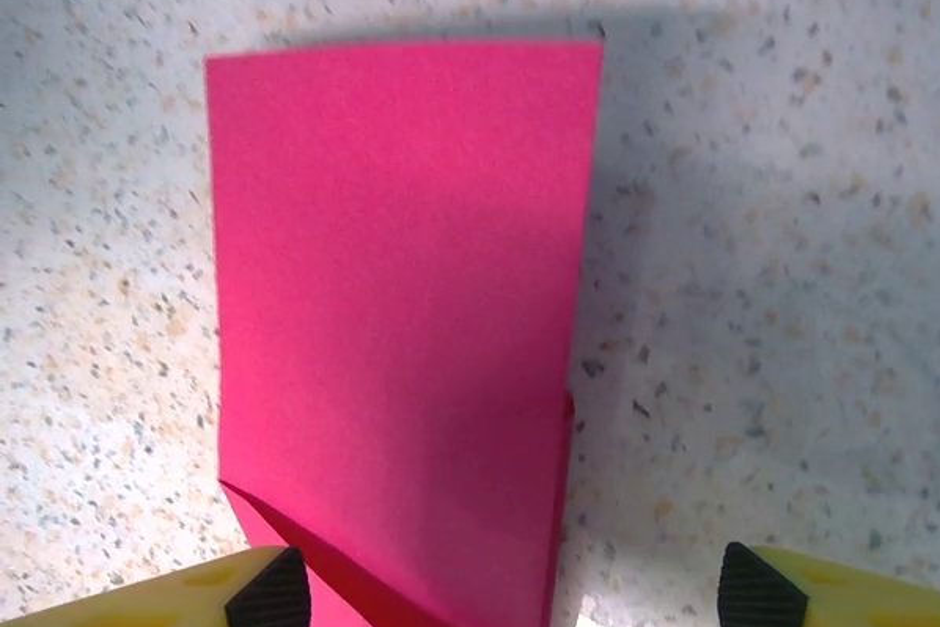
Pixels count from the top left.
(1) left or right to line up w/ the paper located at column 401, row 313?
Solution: left
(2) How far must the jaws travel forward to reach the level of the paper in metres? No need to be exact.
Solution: 0.05
